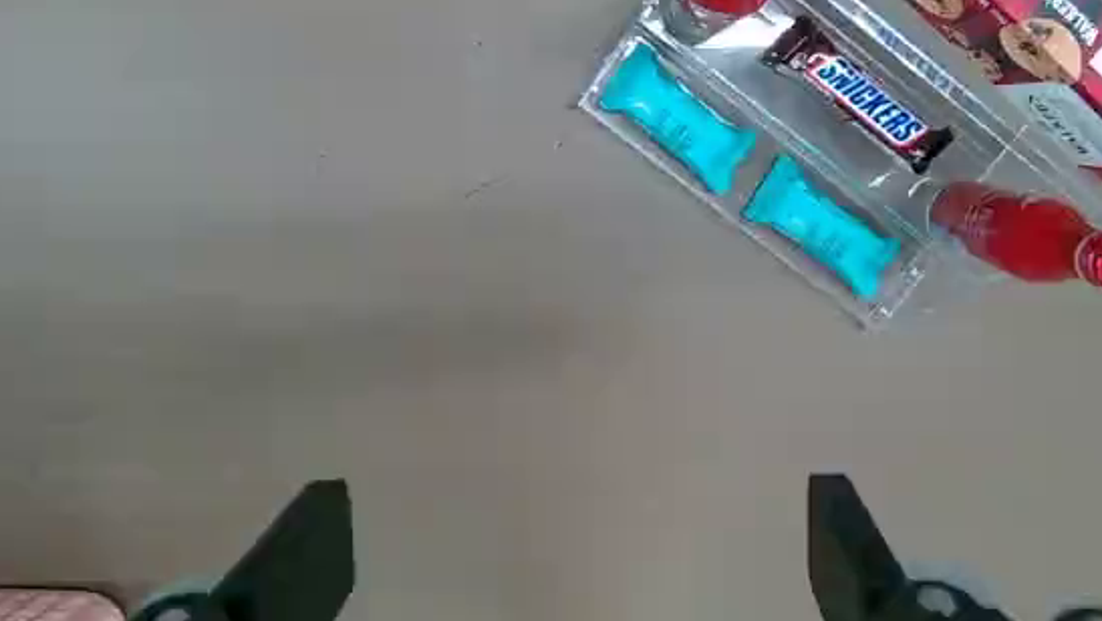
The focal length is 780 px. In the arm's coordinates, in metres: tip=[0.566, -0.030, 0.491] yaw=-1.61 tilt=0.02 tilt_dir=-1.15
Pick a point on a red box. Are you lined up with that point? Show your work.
Red box: at (1028, 3)
Going straight down, the gripper lands at: (608, 213)
Error right in the picture ≈ 0.217 m
Error up in the picture ≈ 0.132 m
Picture right, in the arm's axes = (cos(yaw), sin(yaw)) = (cos(-1.61), sin(-1.61)) = (-0.039, -0.999)
Picture up, in the arm's axes = (-sin(yaw), cos(yaw)) = (0.999, -0.039)
Move = error right * picture right + error up * picture up = 0.217 * (-0.039, -0.999) + 0.132 * (0.999, -0.039) = (0.123, -0.222) m
Target = tip + move = (0.566, -0.030) + (0.123, -0.222) = (0.689, -0.252) m
Distance to move = sqrt(0.123^2 + (-0.222)^2) = 0.254 m
Lined up (within 0.02 m)? 0.254 >= 0.02, so no
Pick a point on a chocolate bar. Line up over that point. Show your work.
Chocolate bar: at (859, 105)
Going straight down, the gripper lands at: (608, 213)
Error right in the picture ≈ 0.175 m
Error up in the picture ≈ 0.084 m
Picture right, in the arm's axes = (cos(yaw), sin(yaw)) = (cos(-1.61), sin(-1.61)) = (-0.039, -0.999)
Picture up, in the arm's axes = (-sin(yaw), cos(yaw)) = (0.999, -0.039)
Move = error right * picture right + error up * picture up = 0.175 * (-0.039, -0.999) + 0.084 * (0.999, -0.039) = (0.077, -0.178) m
Target = tip + move = (0.566, -0.030) + (0.077, -0.178) = (0.643, -0.208) m
Distance to move = sqrt(0.077^2 + (-0.178)^2) = 0.194 m
Lined up to begin with (within 0.02 m)? 0.194 >= 0.02, so no
